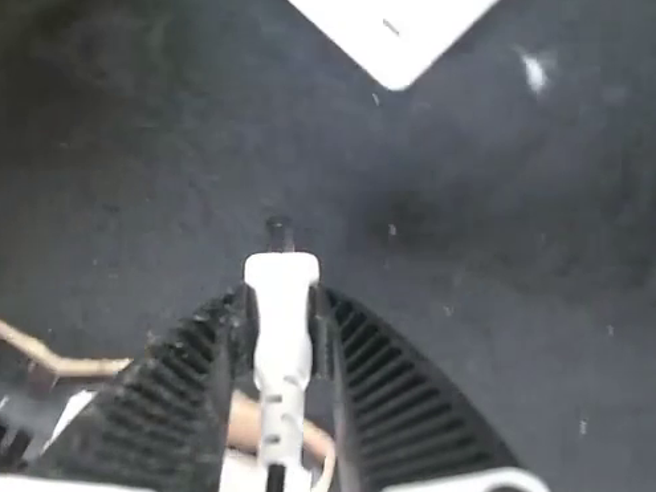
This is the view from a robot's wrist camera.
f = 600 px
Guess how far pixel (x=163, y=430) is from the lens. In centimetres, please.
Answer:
9.0 centimetres from the camera.
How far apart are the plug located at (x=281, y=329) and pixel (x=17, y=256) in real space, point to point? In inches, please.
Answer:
3.9 inches
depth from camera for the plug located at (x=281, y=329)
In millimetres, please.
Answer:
Its depth is about 125 millimetres.
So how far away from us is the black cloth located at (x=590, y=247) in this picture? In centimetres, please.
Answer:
I'd say 15.6 centimetres.
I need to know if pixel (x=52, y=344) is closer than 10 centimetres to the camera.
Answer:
no
